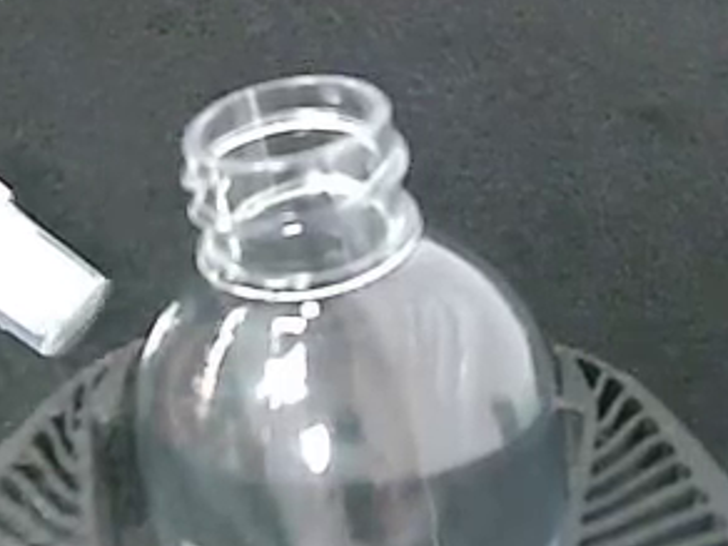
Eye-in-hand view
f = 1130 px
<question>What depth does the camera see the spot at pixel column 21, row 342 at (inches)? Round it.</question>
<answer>8 inches.</answer>
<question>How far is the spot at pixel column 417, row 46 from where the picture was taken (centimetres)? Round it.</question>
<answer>24 centimetres.</answer>
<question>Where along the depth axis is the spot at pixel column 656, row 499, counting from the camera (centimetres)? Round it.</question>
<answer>10 centimetres.</answer>
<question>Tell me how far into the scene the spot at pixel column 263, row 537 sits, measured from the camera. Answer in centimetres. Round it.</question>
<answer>12 centimetres.</answer>
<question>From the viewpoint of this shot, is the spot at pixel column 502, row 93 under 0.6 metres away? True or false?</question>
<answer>True.</answer>
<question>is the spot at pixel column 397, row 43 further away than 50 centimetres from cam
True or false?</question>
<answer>False.</answer>
